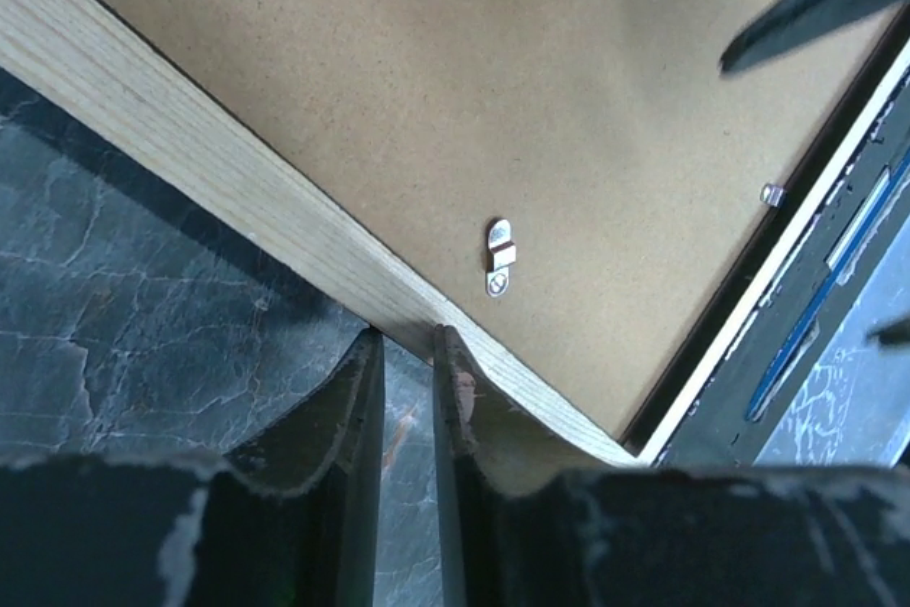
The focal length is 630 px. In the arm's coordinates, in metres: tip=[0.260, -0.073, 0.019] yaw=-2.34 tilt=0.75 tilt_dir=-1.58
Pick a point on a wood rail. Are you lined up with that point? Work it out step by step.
Wood rail: at (227, 174)
Where the gripper would land if it went straight down: (406, 339)
Error right in the picture ≈ -0.040 m
Error up in the picture ≈ 0.047 m
Picture right, in the arm's axes = (cos(yaw), sin(yaw)) = (cos(-2.34), sin(-2.34)) = (-0.696, -0.718)
Picture up, in the arm's axes = (-sin(yaw), cos(yaw)) = (0.718, -0.696)
Move = error right × picture right + error up × picture up = -0.040 × (-0.696, -0.718) + 0.047 × (0.718, -0.696) = (0.062, -0.004) m
New position = tip + move = (0.260, -0.073) + (0.062, -0.004) = (0.322, -0.077) m
Length of the move = √(0.062² + (-0.004)²) = 0.062 m
Lined up (within 0.02 m)? 0.062 ≥ 0.02, so no
